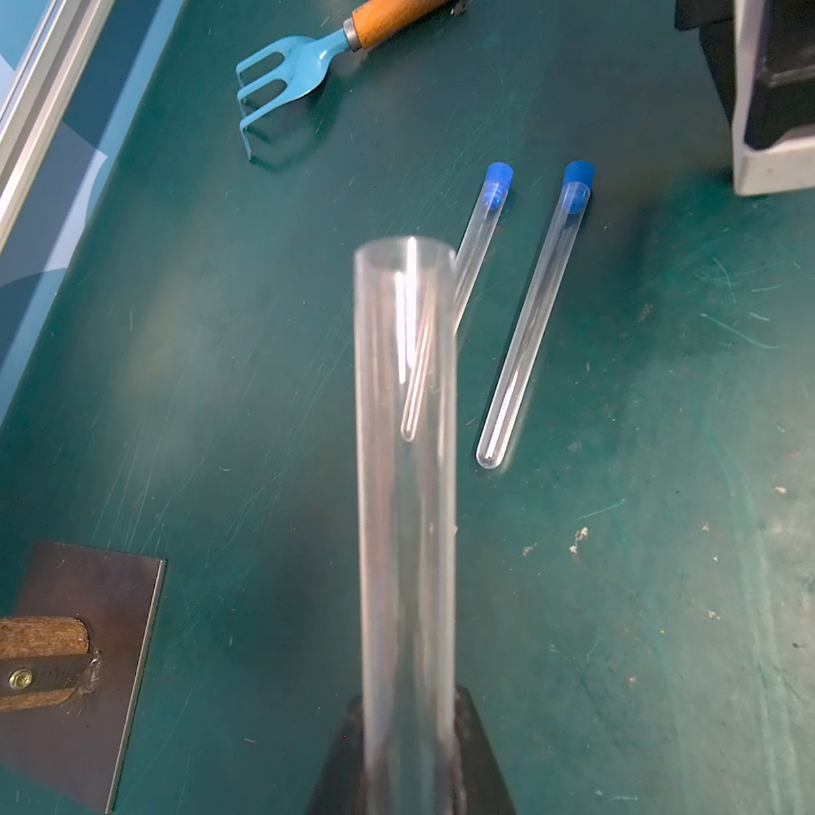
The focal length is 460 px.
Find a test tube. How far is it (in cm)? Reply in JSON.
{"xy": [577, 185], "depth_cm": 23.9}
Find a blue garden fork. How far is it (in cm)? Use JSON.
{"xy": [301, 63], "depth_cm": 33.8}
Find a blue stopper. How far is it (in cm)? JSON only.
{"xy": [500, 174], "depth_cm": 25.7}
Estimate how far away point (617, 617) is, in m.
0.20
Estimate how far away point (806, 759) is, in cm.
16.3
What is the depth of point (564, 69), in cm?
27.3
